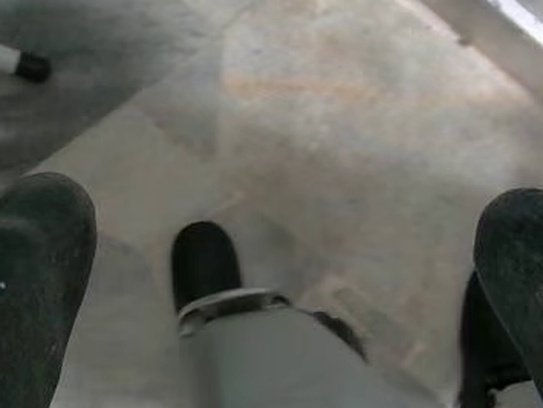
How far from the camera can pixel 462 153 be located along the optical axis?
68.6 cm

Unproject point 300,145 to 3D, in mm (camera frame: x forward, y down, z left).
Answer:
(656, -61, -31)

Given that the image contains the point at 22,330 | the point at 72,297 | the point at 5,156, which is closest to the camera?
the point at 22,330

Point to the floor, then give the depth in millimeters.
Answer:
(363, 115), 659 millimeters

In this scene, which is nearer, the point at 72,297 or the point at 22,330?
the point at 22,330

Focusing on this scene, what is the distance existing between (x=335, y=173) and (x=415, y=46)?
16.2 cm

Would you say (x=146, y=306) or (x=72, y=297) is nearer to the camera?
(x=72, y=297)

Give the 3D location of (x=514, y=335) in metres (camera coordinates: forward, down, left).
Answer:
(0.096, 0.020, -0.036)

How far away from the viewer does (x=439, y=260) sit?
684mm

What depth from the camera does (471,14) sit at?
0.631 metres

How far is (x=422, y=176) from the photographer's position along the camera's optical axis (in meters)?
0.679

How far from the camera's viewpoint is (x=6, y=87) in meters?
0.620

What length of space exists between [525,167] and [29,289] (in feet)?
2.294

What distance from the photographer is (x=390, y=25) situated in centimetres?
65.9

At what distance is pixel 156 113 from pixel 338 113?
0.191 meters

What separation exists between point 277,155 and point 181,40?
157 millimetres

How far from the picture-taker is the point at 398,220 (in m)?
0.679

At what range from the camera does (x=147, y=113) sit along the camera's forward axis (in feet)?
2.091
